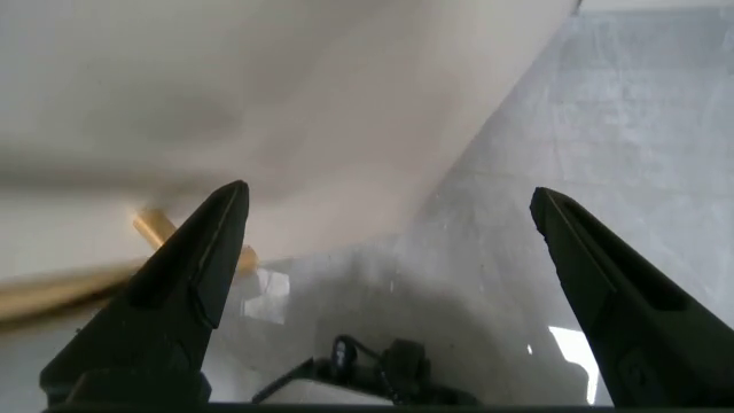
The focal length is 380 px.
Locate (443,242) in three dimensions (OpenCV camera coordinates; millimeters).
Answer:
(138, 66, 663)

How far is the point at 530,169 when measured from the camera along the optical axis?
0.614 meters

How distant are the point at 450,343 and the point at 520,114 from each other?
0.415 m

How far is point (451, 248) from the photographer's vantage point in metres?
0.655

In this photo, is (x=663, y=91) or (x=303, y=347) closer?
(x=663, y=91)

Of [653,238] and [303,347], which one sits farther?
[303,347]

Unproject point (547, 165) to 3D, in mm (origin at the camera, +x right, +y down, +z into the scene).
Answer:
(296, -64, 605)

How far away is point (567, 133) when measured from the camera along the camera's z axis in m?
0.597

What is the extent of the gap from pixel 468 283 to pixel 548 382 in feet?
0.668

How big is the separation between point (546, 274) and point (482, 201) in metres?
0.155

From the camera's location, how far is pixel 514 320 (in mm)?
624

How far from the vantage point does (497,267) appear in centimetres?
62.8

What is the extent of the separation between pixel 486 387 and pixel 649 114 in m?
0.511

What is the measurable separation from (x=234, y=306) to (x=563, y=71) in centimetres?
78.0

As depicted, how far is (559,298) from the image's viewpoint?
0.602 meters

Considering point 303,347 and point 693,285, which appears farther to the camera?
point 303,347

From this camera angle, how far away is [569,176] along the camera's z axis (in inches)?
23.36

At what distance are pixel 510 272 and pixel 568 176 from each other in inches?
7.08

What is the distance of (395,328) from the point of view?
69.5 cm

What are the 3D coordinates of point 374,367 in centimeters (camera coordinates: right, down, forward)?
(1.3, 22.5, 51.9)

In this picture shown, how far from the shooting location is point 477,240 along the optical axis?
637 millimetres
